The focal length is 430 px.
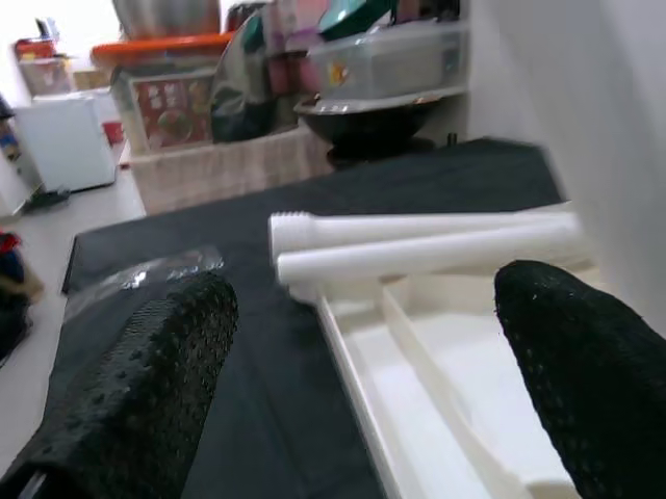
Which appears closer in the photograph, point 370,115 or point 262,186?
point 370,115

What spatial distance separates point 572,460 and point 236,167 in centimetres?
107.9

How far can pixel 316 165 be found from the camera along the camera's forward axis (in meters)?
1.164

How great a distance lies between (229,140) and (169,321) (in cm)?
104.9

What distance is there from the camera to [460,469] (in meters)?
0.212

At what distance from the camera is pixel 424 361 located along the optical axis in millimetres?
272

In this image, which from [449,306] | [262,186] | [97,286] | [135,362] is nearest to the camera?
[135,362]

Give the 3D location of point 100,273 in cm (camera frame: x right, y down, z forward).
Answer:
(-26.9, 3.0, 48.1)

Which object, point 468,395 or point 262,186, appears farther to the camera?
point 262,186

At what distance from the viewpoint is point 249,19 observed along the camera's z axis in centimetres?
102.6

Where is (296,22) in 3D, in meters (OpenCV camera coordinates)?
(-0.098, -0.586, 1.081)

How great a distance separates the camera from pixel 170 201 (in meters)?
1.044

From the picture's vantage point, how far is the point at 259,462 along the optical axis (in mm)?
243

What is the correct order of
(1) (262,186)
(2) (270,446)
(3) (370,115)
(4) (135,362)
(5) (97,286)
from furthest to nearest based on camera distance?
1. (1) (262,186)
2. (3) (370,115)
3. (5) (97,286)
4. (2) (270,446)
5. (4) (135,362)

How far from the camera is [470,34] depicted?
851 millimetres

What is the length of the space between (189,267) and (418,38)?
65.8 cm

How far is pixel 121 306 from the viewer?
41.3 centimetres

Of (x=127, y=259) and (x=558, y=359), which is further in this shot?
(x=127, y=259)

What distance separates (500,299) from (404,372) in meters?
0.189

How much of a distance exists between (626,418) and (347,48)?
0.902 m

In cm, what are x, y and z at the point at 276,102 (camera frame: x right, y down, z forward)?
(-15.6, -39.3, 113.0)

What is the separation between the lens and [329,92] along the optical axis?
97.9 cm

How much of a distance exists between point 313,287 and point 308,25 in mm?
943
